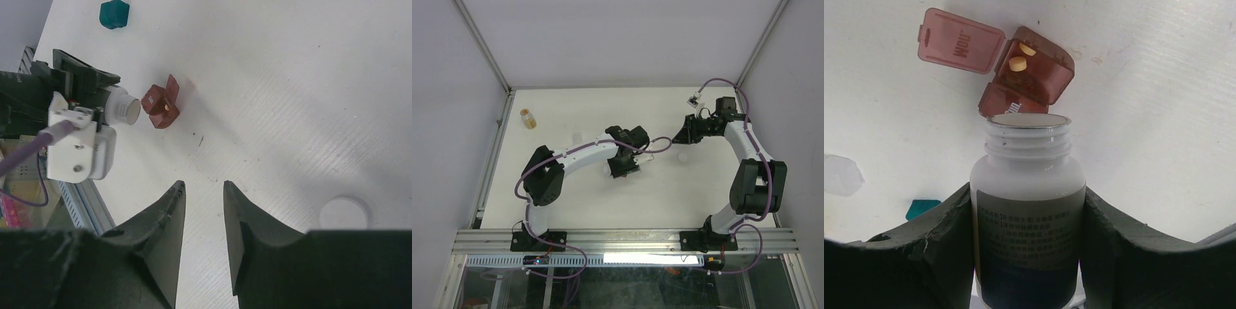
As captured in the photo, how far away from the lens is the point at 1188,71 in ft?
0.497

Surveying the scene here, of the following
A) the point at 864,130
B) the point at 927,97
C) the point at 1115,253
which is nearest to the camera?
the point at 1115,253

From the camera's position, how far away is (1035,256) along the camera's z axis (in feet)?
0.331

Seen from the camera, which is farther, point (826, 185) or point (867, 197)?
point (867, 197)

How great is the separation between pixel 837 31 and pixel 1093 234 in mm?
197

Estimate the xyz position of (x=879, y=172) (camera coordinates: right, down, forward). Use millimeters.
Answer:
(-161, 19, 279)

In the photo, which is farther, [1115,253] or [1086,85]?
[1086,85]

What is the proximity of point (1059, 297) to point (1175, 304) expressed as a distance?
72 mm

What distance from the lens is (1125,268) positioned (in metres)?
0.066

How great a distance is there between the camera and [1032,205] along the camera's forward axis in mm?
94

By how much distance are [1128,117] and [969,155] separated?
0.444 ft

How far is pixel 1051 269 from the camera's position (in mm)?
105

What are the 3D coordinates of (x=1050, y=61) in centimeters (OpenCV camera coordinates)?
(1.1, -4.9, 14.0)

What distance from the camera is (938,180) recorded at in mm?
272

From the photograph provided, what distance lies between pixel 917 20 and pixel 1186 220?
27.8 cm

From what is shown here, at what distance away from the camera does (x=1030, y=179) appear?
0.310 feet

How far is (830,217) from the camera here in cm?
38.9

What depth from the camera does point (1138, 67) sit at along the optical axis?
6.08 inches

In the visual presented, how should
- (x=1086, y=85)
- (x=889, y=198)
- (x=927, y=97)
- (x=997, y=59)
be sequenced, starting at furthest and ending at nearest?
(x=889, y=198), (x=927, y=97), (x=1086, y=85), (x=997, y=59)

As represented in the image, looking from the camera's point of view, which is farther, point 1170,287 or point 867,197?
point 867,197

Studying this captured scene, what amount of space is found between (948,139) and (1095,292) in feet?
0.561

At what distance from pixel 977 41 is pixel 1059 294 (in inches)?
4.83

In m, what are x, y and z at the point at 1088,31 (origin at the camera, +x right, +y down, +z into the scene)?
(0.032, -0.068, 0.145)
